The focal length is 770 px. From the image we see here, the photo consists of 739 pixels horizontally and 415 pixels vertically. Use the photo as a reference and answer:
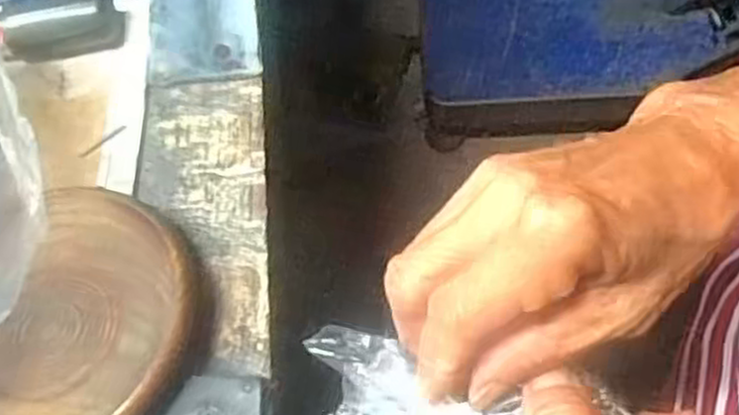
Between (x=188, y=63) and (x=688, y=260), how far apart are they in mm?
233

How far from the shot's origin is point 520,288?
0.694 ft

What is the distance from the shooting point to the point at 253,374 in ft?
0.944

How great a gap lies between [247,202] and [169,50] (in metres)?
0.087

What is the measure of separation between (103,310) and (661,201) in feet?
0.669

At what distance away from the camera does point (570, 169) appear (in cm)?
22.2

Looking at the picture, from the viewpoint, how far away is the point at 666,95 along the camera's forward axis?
258 mm

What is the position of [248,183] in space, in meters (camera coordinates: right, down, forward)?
(-0.052, -0.010, 0.329)

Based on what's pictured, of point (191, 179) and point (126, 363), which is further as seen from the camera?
point (191, 179)

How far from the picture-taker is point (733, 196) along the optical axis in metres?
0.224

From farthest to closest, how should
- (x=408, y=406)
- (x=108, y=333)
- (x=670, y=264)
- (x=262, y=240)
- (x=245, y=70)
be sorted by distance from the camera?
(x=245, y=70) → (x=262, y=240) → (x=108, y=333) → (x=408, y=406) → (x=670, y=264)

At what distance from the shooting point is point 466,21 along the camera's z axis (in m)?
1.081

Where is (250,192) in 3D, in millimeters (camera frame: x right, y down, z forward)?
(-51, -6, 327)

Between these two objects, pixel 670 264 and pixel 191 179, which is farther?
pixel 191 179

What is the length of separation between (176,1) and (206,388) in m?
0.191

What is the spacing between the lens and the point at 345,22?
3.660 feet

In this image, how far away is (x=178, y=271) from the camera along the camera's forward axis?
11.13 inches

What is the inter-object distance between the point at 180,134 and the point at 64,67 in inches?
2.74

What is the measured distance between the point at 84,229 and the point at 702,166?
0.229m

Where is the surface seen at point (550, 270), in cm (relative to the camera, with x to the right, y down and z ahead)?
(4.9, 1.7, 20.8)

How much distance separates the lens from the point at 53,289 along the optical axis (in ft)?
0.997

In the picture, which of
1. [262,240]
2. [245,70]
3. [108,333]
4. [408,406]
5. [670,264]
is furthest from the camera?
[245,70]

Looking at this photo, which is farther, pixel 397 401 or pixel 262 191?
pixel 262 191
